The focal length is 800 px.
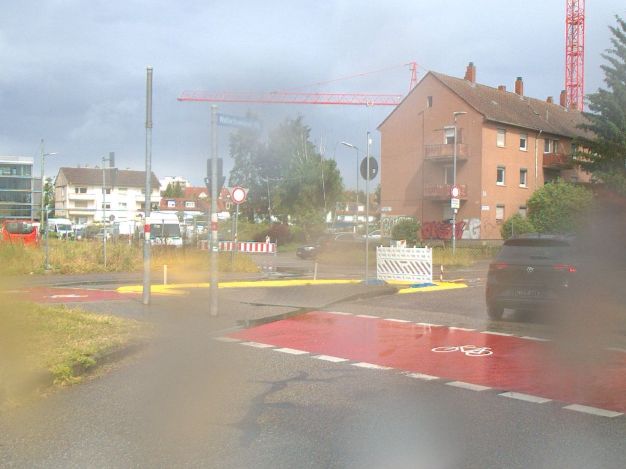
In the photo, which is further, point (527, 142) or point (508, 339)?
point (527, 142)

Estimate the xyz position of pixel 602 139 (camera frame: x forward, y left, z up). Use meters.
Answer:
(59.13, -21.53, 6.72)

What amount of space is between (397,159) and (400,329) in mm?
51115

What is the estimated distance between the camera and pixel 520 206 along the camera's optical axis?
62203mm

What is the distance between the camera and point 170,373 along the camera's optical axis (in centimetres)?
866

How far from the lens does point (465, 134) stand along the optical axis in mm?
58765

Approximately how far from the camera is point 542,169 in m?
64.7

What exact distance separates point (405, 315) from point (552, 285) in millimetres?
2794

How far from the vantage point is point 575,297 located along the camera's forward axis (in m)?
13.5

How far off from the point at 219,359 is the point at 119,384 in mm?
1762

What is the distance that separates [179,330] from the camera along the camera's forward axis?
11400 mm

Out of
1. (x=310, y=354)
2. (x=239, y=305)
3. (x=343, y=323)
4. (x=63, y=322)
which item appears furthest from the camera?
(x=239, y=305)

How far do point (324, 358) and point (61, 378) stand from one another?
10.5 feet

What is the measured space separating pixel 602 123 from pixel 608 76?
338cm

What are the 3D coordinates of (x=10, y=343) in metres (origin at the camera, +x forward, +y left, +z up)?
(9.61, 3.57, -1.23)

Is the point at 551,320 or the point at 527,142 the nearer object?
the point at 551,320

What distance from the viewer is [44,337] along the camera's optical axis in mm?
10297

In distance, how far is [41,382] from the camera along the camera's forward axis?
7.57m

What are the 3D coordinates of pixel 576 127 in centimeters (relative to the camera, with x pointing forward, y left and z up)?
(6175, -2043, 791)

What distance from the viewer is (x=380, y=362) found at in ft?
31.2

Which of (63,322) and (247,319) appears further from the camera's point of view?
(247,319)

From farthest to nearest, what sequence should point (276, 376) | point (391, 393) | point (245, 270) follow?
point (245, 270) > point (276, 376) > point (391, 393)

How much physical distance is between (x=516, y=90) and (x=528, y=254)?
59.0 meters
